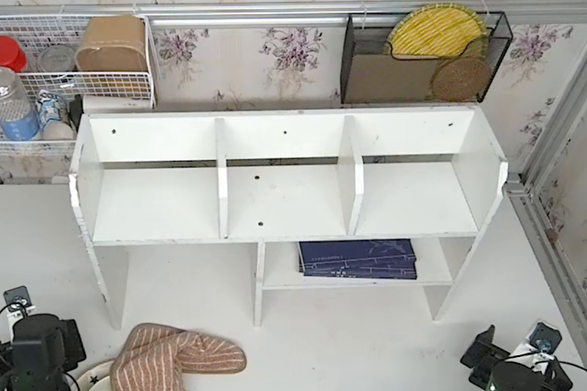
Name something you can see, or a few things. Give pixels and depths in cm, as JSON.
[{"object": "black mesh basket", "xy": [373, 75], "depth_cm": 97.4}, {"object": "round brown coaster", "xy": [461, 78], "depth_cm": 98.9}]
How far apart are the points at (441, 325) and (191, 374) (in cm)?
45.0
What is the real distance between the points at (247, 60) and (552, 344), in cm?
70.2
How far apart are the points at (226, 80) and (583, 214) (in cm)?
75.6
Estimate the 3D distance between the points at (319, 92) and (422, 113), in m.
0.336
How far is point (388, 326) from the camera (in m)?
1.003
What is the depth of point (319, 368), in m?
0.950
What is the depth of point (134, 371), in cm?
86.0
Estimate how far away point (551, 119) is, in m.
1.165
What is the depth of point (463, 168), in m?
0.894
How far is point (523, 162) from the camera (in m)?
1.259
